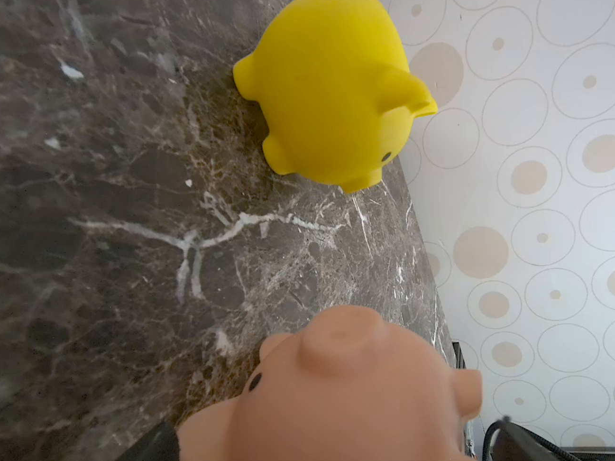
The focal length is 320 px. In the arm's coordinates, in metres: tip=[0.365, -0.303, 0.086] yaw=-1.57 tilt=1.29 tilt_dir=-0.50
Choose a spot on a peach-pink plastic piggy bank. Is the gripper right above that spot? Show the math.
Peach-pink plastic piggy bank: pixel (331, 457)
Going straight down, the gripper lands at: (334, 439)
Gap right in the picture ≈ -0.002 m
Gap up in the picture ≈ -0.004 m
Picture right, in the arm's axes = (cos(yaw), sin(yaw)) = (cos(-1.57), sin(-1.57)) = (0.001, -1.000)
Picture up, in the arm's axes = (-sin(yaw), cos(yaw)) = (1.000, 0.001)
Move = gap right × picture right + gap up × picture up = -0.002 × (0.001, -1.000) + (-0.004) × (1.000, 0.001) = (-0.004, 0.002) m
Target = tip + move = (0.365, -0.303) + (-0.004, 0.002) = (0.361, -0.301) m
Distance to move = √((-0.004)² + 0.002²) = 0.004 m
Lined up (within 0.02 m)? 0.004 < 0.02, so yes
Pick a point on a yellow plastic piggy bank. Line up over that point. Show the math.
Yellow plastic piggy bank: pixel (334, 87)
Going straight down, the gripper lands at: (334, 439)
Gap right in the picture ≈ 0.003 m
Gap up in the picture ≈ 0.167 m
Picture right, in the arm's axes = (cos(yaw), sin(yaw)) = (cos(-1.57), sin(-1.57)) = (0.001, -1.000)
Picture up, in the arm's axes = (-sin(yaw), cos(yaw)) = (1.000, 0.001)
Move = gap right × picture right + gap up × picture up = 0.003 × (0.001, -1.000) + 0.167 × (1.000, 0.001) = (0.167, -0.003) m
Target = tip + move = (0.365, -0.303) + (0.167, -0.003) = (0.532, -0.306) m
Distance to move = √(0.167² + (-0.003)²) = 0.167 m
Already lined up (within 0.02 m)? 0.167 ≥ 0.02, so no
